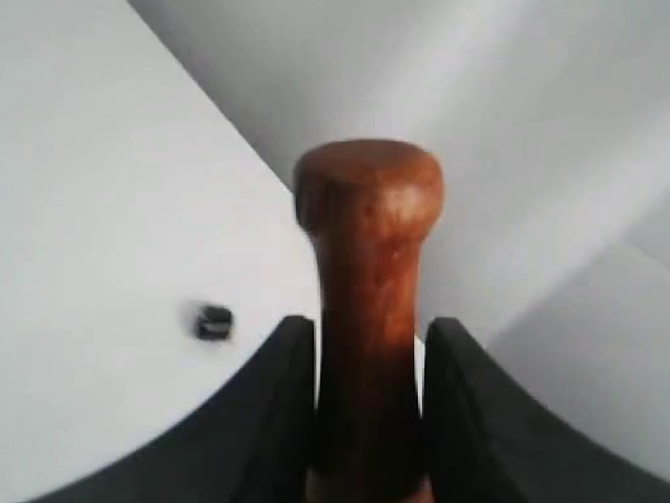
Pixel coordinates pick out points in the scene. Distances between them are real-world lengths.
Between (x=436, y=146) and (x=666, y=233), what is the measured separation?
213 mm

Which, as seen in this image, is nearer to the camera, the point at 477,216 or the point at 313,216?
the point at 313,216

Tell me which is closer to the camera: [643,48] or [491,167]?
[643,48]

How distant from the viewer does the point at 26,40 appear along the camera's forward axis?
24.54 inches

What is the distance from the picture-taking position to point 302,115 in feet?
2.284

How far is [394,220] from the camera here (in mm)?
98

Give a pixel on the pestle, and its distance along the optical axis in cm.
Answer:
(371, 206), 9.7 cm

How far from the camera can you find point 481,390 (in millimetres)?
89

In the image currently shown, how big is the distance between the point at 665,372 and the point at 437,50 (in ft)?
1.112

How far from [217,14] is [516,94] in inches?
15.17

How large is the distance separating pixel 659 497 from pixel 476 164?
0.534 meters

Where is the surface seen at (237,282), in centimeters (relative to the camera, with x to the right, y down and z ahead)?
(-7.8, 2.4, 51.2)

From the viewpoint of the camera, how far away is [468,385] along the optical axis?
0.295ft

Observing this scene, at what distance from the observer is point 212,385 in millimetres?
438

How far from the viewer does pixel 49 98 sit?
57.8 cm

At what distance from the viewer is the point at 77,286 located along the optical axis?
1.479 feet

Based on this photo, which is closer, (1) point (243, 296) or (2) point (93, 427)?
(2) point (93, 427)

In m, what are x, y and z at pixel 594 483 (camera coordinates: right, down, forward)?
(0.026, 0.023, 0.065)
